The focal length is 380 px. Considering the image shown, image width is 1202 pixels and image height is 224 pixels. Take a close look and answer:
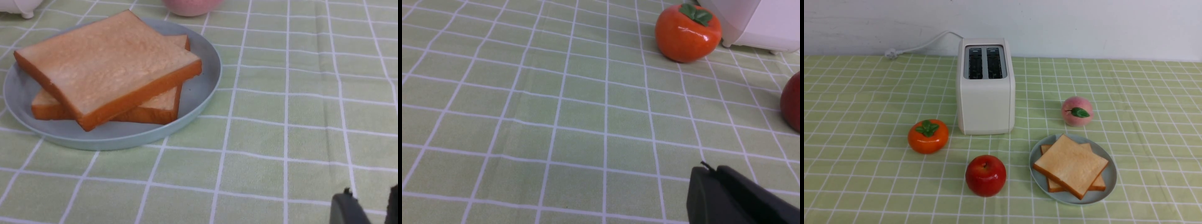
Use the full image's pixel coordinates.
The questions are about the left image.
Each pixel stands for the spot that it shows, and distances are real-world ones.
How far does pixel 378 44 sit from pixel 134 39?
0.253 m

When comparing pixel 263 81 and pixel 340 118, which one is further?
pixel 263 81

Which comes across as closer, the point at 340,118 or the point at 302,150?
the point at 302,150

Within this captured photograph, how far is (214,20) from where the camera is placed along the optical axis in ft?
1.484

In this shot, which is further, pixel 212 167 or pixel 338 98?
pixel 338 98

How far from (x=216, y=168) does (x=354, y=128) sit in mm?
121

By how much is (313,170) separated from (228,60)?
157mm

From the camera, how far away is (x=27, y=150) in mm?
300

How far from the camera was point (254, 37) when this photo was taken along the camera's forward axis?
42.0cm

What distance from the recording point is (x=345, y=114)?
31.8 cm

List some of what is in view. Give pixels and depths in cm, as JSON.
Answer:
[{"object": "plate", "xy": [197, 95], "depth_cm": 33.7}, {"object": "bread", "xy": [106, 60], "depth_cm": 33.1}]

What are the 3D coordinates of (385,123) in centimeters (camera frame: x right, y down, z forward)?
(15.4, 0.9, 30.8)

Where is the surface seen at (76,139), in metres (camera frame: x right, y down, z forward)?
(-0.091, 0.021, 0.289)

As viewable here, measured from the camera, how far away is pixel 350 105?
1.070ft

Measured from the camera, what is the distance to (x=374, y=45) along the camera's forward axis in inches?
15.69

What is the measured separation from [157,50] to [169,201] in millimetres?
142

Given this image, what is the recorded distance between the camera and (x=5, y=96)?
331mm

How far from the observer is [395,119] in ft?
1.023
